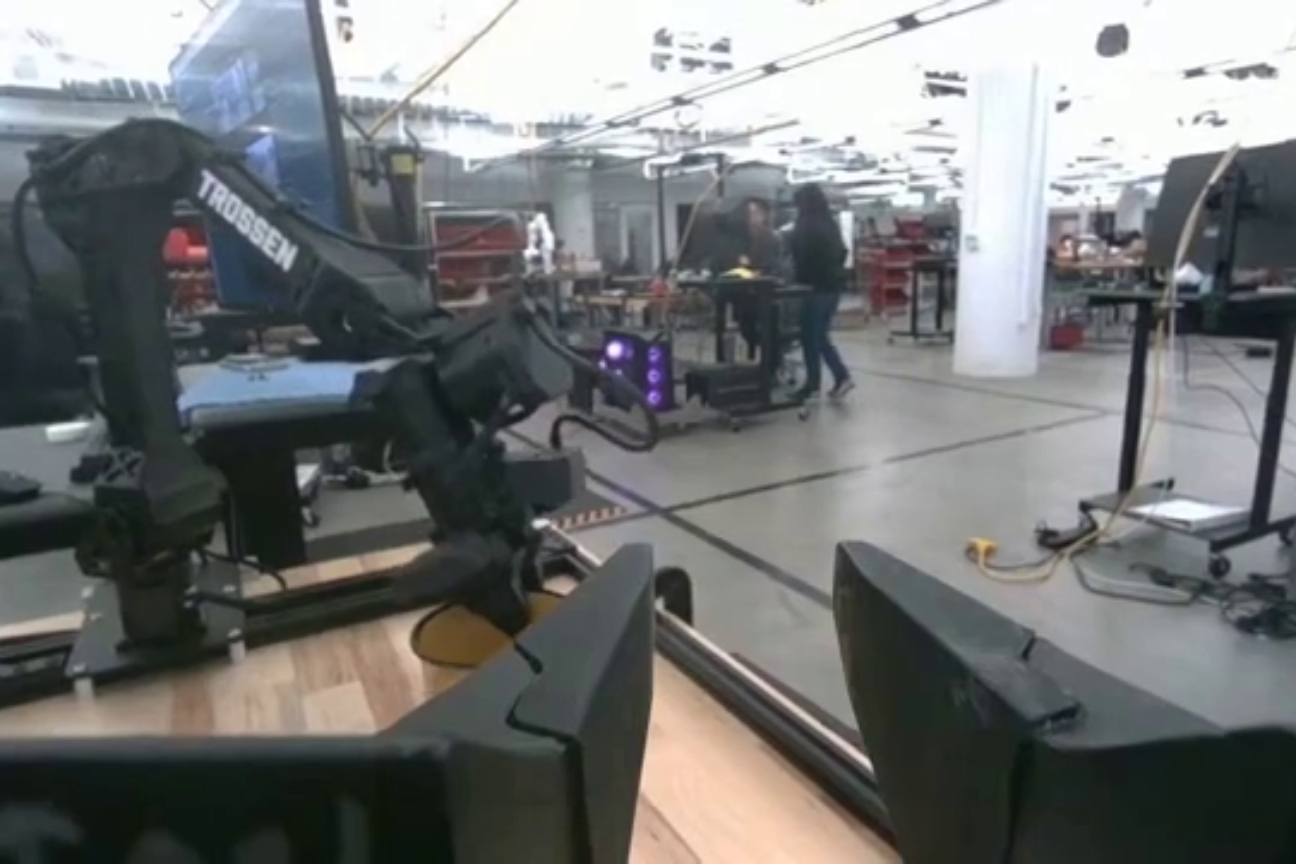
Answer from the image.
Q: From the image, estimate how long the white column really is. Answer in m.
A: 2.25 meters
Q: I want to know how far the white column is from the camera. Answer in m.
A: 5.73 meters
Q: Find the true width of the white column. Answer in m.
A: 0.62 meters
